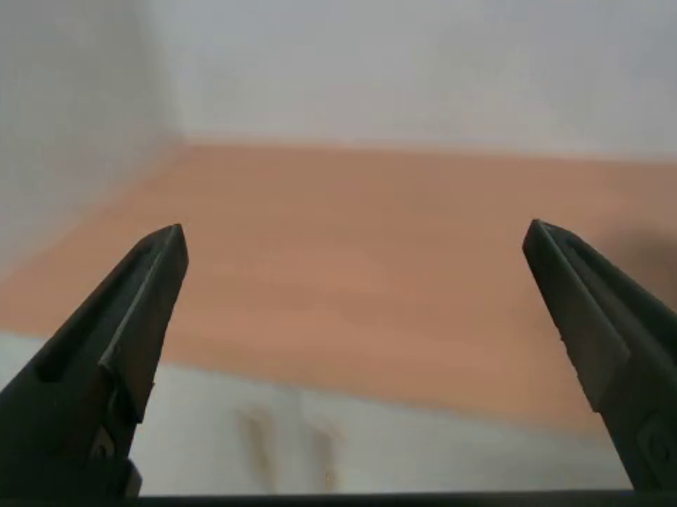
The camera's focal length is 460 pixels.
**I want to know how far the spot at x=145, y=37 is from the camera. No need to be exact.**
35 in

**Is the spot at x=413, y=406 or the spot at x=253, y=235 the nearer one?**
the spot at x=413, y=406

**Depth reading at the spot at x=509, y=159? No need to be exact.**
32 in

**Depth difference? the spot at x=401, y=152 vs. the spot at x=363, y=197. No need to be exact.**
6 in

